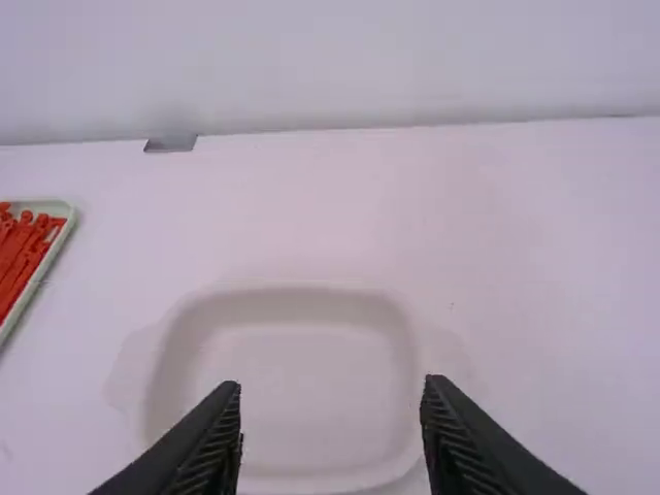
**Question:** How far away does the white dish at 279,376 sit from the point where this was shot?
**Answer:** 30.8 cm.

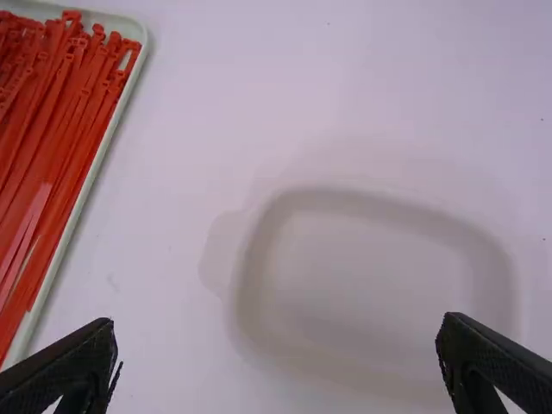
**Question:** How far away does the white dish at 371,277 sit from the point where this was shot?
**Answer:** 26.6 cm.

